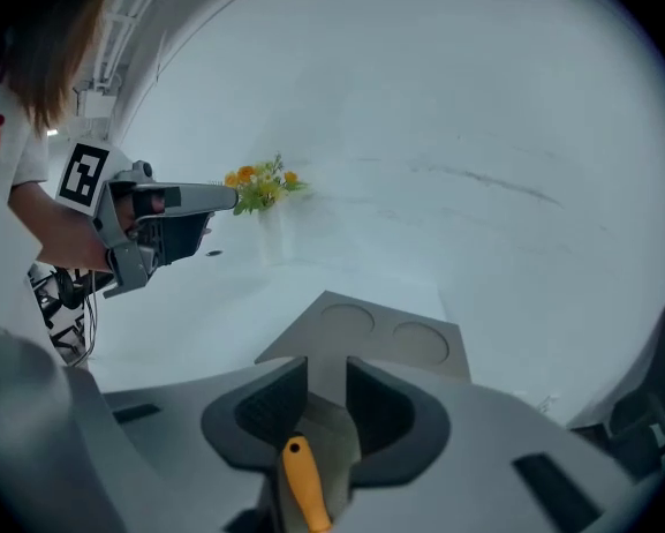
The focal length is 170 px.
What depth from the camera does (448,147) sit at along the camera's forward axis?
31.2 centimetres

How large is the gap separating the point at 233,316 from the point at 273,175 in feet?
1.090

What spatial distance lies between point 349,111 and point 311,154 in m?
0.154

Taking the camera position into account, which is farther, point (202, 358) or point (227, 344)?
point (227, 344)

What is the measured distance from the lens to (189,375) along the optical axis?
17.3 cm

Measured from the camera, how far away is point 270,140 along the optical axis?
1.533ft

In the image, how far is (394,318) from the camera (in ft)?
0.806

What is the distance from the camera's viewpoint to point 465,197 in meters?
0.336

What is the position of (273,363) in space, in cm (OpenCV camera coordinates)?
(-3.4, 5.6, 8.9)

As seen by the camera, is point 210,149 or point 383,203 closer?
point 383,203

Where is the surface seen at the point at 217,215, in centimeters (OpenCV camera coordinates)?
(-51.5, -23.3, 67.6)

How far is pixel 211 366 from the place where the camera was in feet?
0.643

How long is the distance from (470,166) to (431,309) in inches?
13.52

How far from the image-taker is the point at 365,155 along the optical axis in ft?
1.288

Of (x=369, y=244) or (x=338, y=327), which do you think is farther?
(x=369, y=244)

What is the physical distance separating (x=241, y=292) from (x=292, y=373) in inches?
13.63

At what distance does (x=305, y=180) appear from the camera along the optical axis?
475 millimetres
